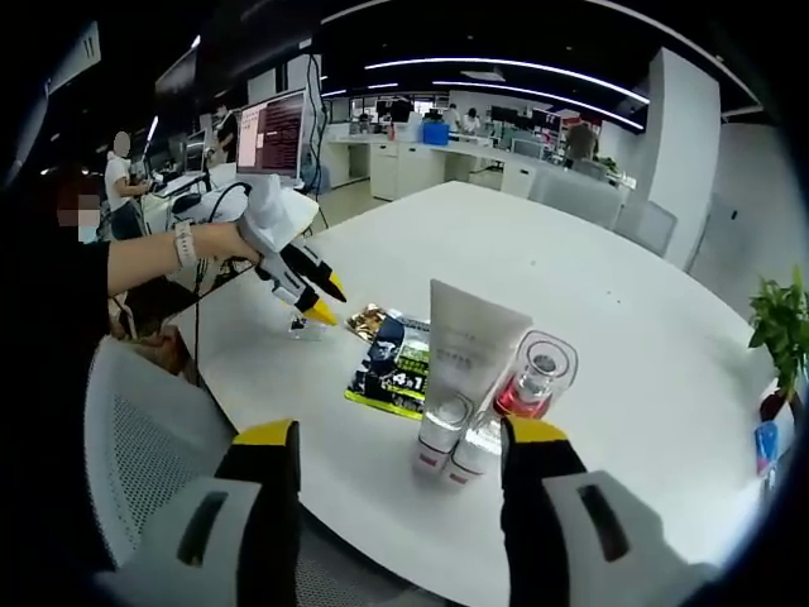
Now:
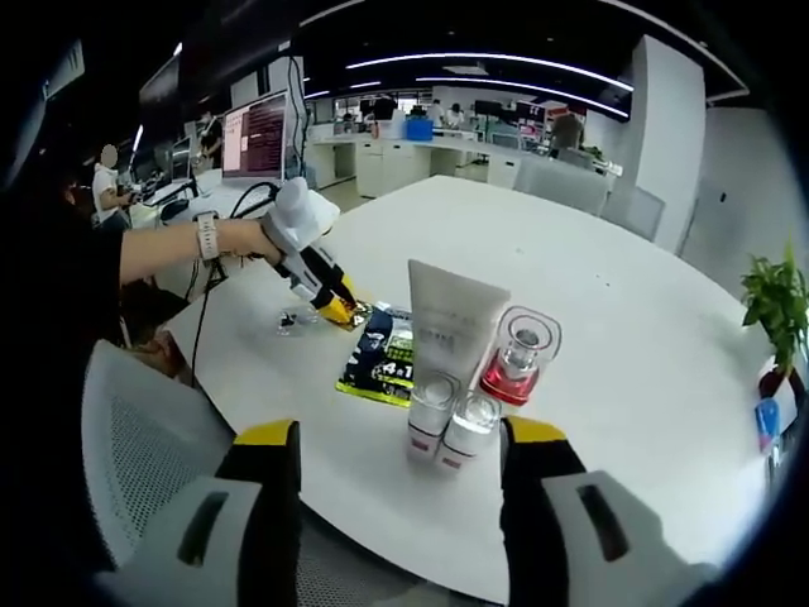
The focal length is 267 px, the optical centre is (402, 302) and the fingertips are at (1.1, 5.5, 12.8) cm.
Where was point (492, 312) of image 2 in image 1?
[511, 338]
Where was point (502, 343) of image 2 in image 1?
[519, 367]
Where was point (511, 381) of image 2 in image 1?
[524, 404]
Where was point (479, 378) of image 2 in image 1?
[493, 400]
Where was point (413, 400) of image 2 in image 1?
[426, 417]
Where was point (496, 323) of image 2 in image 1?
[515, 348]
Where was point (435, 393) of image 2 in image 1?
[448, 413]
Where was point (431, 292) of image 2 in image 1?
[452, 314]
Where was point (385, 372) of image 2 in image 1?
[395, 382]
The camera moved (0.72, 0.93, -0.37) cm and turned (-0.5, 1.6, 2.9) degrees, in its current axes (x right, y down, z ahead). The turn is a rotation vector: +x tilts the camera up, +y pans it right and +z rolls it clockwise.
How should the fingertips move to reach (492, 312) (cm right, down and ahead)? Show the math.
In image 1: (511, 338)
Lens distortion: too large to triangulate
Estimated depth ≈ 14.0 cm
Right of the camera ≈ 4.9 cm
Down from the camera ≈ 0.6 cm
Offset = (right, down, depth) - fingertips = (4.9, 0.6, 14.0) - (1.1, 5.5, 12.8) = (3.8, -4.9, 1.2) cm
Would closing now pinch that exact spot? no
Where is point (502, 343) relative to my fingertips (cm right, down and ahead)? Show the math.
In image 1: (519, 367)
Lens distortion: too large to triangulate
Estimated depth ≈ 14.5 cm
Right of the camera ≈ 5.8 cm
Down from the camera ≈ 2.3 cm
Offset = (right, down, depth) - fingertips = (5.8, 2.3, 14.5) - (1.1, 5.5, 12.8) = (4.7, -3.2, 1.7) cm
Would closing now pinch that exact spot? no
